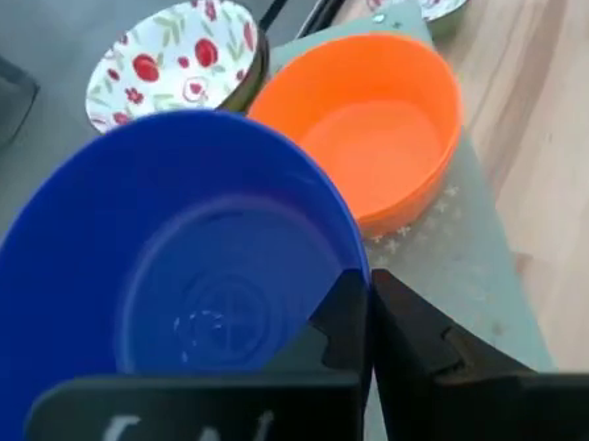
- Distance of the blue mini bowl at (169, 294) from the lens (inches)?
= 6.2
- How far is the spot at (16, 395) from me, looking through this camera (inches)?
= 5.1
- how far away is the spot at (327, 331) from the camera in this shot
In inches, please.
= 2.8
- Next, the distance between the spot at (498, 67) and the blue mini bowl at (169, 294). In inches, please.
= 17.0
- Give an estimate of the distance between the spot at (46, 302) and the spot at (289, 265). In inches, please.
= 3.1
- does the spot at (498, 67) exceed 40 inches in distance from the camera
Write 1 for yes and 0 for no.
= 0
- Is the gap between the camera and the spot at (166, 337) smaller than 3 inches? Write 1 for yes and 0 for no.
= 0
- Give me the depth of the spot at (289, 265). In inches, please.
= 5.7
